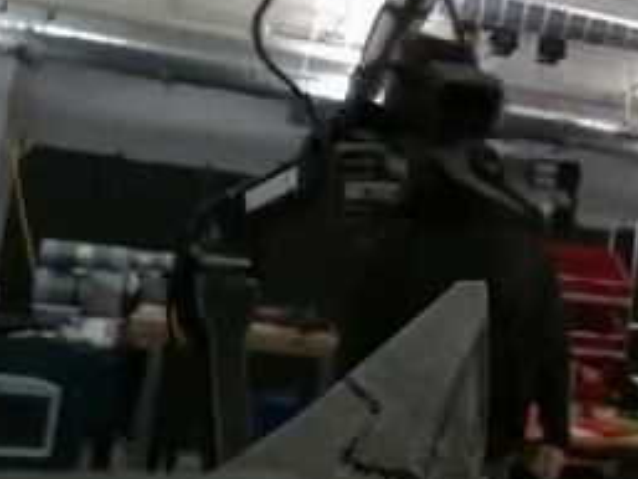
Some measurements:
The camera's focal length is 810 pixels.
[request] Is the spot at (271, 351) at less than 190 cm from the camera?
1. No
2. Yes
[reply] 1.
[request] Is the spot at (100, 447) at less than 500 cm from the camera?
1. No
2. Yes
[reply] 2.
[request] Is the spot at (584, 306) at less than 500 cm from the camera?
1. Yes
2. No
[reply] 1.
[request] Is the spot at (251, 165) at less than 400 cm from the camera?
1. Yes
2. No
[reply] 2.
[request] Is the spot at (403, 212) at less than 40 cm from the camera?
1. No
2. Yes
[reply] 1.
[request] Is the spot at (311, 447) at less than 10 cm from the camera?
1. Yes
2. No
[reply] 1.
